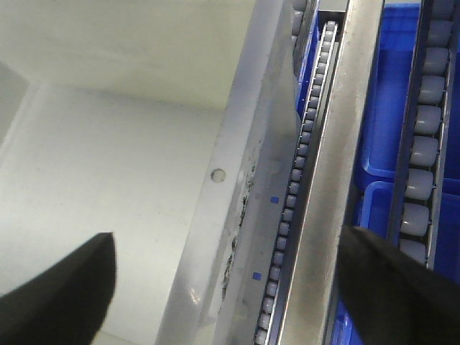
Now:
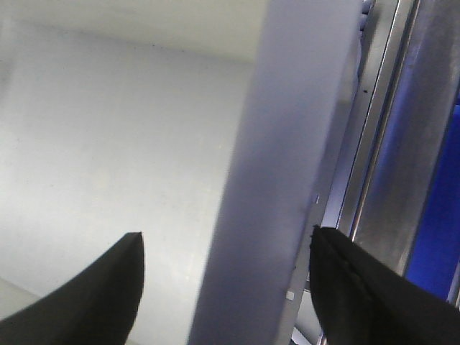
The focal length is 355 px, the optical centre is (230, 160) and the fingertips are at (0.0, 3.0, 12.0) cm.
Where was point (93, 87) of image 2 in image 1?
[107, 128]
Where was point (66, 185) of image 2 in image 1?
[74, 203]
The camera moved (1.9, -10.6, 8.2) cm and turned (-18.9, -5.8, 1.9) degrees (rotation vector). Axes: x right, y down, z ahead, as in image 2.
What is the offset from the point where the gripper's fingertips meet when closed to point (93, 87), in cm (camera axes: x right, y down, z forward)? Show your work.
Same point in image 1: (107, 128)
Lens distortion: small
Without the rotation = (107, 128) rotated by (18.9, 5.8, -1.9) degrees = (134, 9)
Parallax in y = 9 - 87 = -78 px
Pixels from centre = 9 - 160 = -151 px
Depth = (focal length * move down - pixels from centre * move ahead) / parallax = (355 * (-10.6) - (-151) * 8.2) / (-78) = (-3763 - (-1238.2)) / (-78) = -2524.8 / (-78) = 32.4 cm
Right of the camera = (x - centre x) * depth / focal length = (93 - 230) * 32.4 / 355 = -12.5 cm
Down from the camera = (y - centre y) * depth / focal length = (87 - 160) * 32.4 / 355 = -6.7 cm
Offset = (right, down, depth) - fingertips = (-12.5, -6.7, 32.4) - (0.0, 3.0, 12.0) = (-12.5, -9.7, 20.4) cm
Between the fingers? no
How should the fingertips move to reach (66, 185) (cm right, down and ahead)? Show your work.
Same point in image 1: (74, 203)
Lens distortion: small
Without the rotation = (74, 203) rotated by (18.9, 5.8, -1.9) degrees = (113, 90)
Parallax in y = 90 - 185 = -95 px
Pixels from centre = 90 - 160 = -70 px
Depth = (focal length * move down - pixels from centre * move ahead) / parallax = (355 * (-10.6) - (-70) * 8.2) / (-95) = (-3763 - (-574)) / (-95) = -3189 / (-95) = 33.6 cm
Right of the camera = (x - centre x) * depth / focal length = (66 - 230) * 33.6 / 355 = -15.5 cm
Down from the camera = (y - centre y) * depth / focal length = (185 - 160) * 33.6 / 355 = 2.4 cm
Offset = (right, down, depth) - fingertips = (-15.5, 2.4, 33.6) - (0.0, 3.0, 12.0) = (-15.5, -0.6, 21.6) cm
Between the fingers? no
